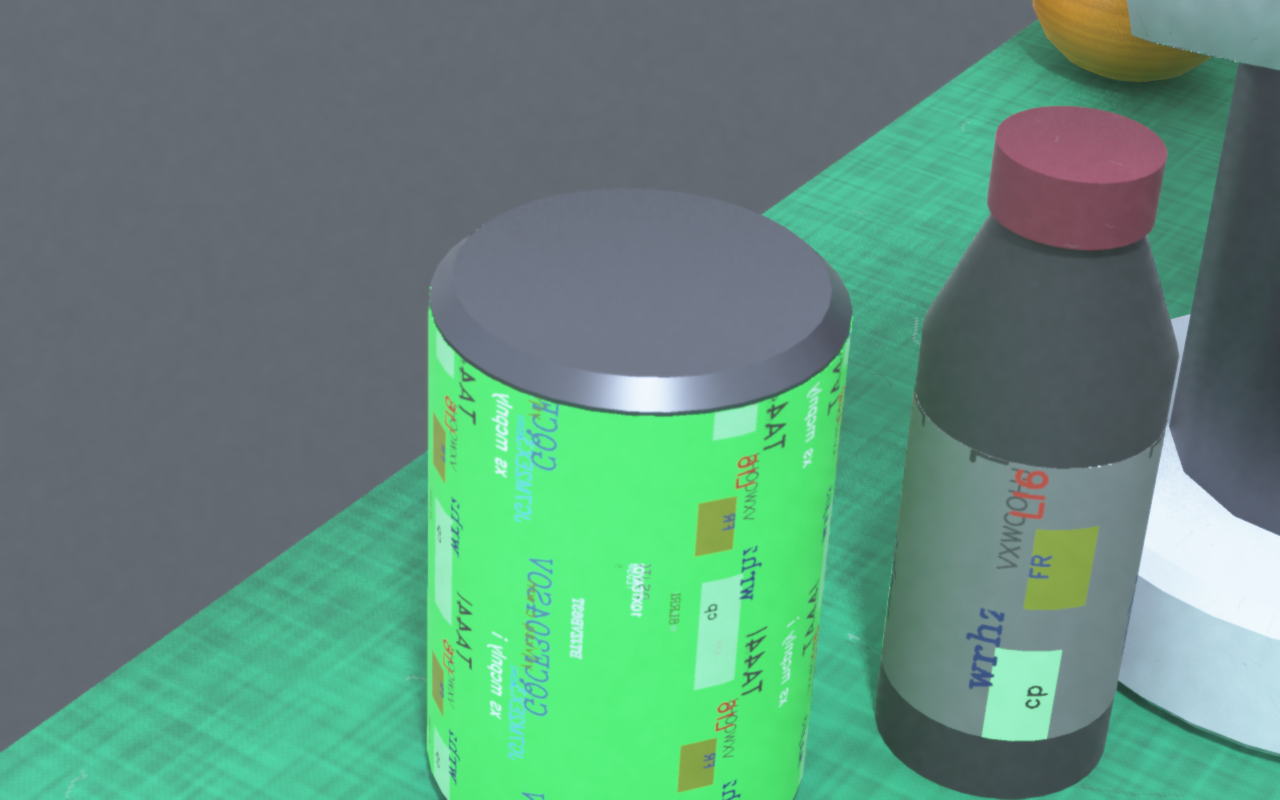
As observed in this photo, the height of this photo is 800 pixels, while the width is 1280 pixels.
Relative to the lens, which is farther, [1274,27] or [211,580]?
[211,580]

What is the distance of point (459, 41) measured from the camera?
2724 millimetres

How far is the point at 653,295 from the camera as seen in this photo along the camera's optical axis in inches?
17.16

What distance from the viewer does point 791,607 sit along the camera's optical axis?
0.45 metres

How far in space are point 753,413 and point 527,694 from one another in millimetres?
70

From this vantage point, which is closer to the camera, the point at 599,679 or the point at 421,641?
the point at 599,679

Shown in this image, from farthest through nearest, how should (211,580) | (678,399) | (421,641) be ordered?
(211,580), (421,641), (678,399)

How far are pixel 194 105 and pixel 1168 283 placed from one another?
1999mm

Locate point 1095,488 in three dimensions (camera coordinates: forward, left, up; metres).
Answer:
(0.458, -0.082, -0.016)

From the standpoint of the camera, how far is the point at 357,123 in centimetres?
254.7

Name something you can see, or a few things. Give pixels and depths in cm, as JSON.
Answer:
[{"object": "can", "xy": [629, 499], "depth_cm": 42.1}]

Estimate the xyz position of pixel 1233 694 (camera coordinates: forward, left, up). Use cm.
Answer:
(50.4, -11.8, -5.9)

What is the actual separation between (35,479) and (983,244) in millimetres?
1637

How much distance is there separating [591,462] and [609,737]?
0.191ft

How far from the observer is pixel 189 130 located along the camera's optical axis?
99.08 inches

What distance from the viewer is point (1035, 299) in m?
0.45

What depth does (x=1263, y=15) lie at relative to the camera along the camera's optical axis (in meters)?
0.46

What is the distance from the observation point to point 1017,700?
1.584 feet
